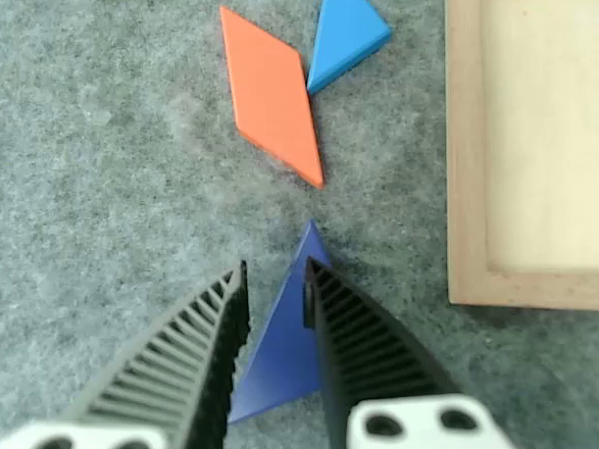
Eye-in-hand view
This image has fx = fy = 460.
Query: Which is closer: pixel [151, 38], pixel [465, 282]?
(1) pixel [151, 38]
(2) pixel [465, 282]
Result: (2)
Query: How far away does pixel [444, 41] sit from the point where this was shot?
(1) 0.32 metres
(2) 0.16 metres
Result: (2)
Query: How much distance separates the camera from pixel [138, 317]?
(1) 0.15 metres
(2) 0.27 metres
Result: (1)
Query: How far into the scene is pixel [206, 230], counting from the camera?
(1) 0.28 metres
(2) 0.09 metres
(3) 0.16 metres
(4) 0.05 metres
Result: (3)
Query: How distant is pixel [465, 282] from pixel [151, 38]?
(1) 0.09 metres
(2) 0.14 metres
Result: (2)
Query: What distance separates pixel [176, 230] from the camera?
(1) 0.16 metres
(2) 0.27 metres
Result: (1)
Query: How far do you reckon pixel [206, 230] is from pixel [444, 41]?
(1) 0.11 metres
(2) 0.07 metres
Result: (1)
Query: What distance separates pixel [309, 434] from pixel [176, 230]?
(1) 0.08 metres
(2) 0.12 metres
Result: (1)
